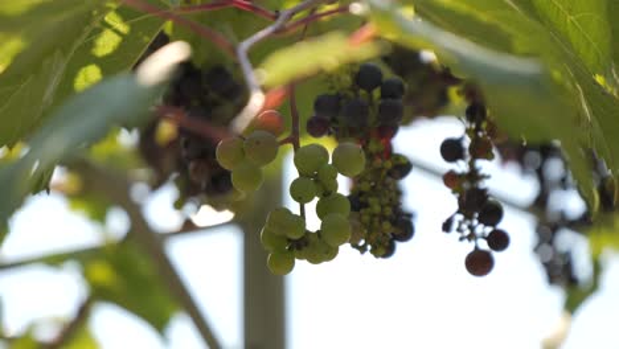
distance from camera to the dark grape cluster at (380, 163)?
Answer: I'd estimate 101.8 centimeters.
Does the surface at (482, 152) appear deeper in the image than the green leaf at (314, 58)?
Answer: yes
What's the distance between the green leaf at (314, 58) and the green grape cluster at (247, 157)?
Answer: Straight line: 20.6 centimeters.
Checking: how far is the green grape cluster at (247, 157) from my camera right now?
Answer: It's about 96.2 centimeters away.
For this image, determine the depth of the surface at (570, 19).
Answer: I'd estimate 100.0 centimeters.
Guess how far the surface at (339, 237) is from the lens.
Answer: Estimated at 94.4 centimeters.
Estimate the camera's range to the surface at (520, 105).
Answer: Approximately 73.4 centimeters.
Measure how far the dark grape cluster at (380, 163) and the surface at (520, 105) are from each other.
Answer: Around 28.8 centimeters, point to point.
